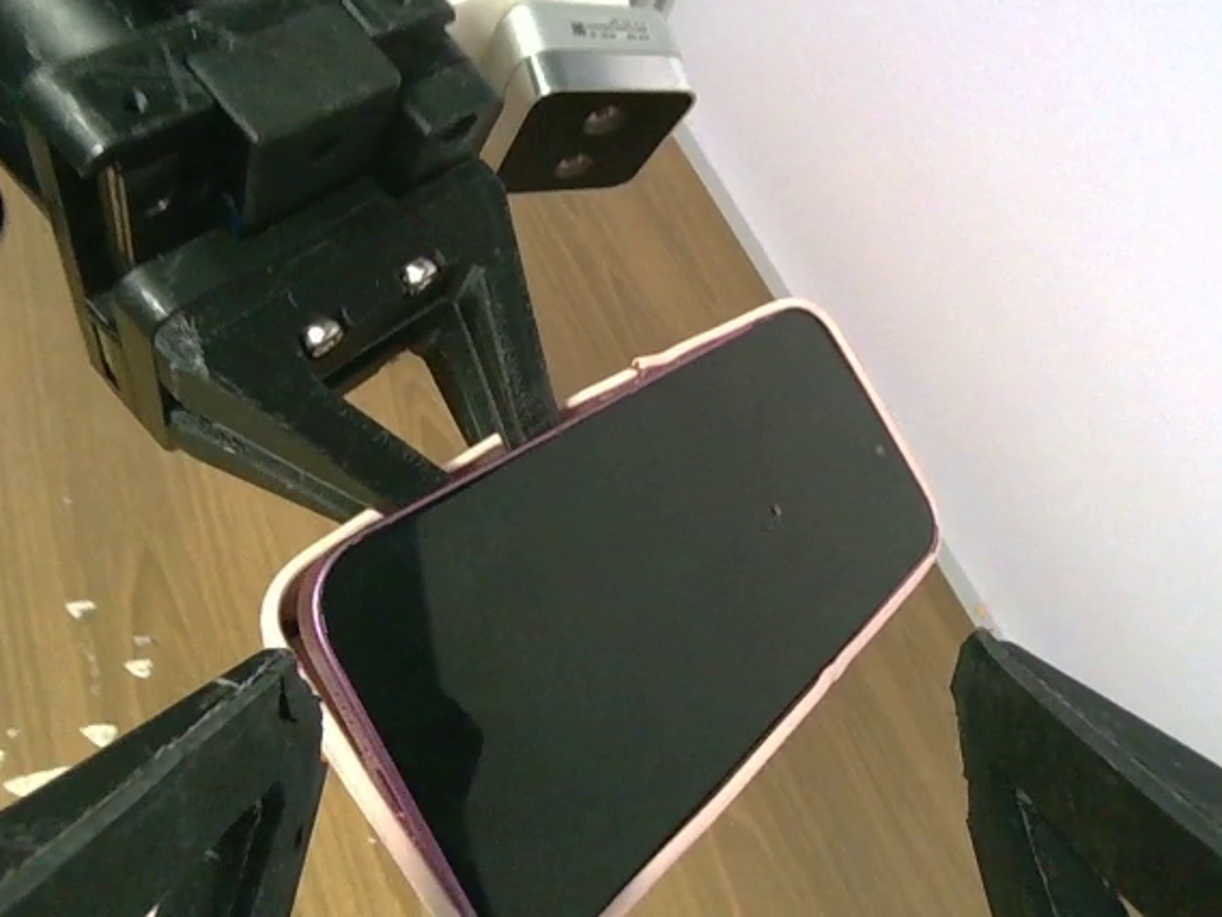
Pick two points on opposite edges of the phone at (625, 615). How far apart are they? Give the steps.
Actual span ≈ 7.1 cm
Edges: (528, 444), (730, 798)
Span in the image = √((730 − 528)² + (798 − 444)²) = 408 px
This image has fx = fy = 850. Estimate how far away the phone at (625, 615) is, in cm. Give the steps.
Distance from the camera = focal length × actual span / span in the image = 850 × 7.1 / 408 = 14.8 cm
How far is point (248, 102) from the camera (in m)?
0.114
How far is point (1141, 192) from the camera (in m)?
0.432
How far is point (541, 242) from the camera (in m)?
0.564
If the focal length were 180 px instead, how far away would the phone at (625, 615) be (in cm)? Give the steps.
Distance from the camera = focal length × actual span / span in the image = 180 × 7.1 / 408 = 3.1 cm
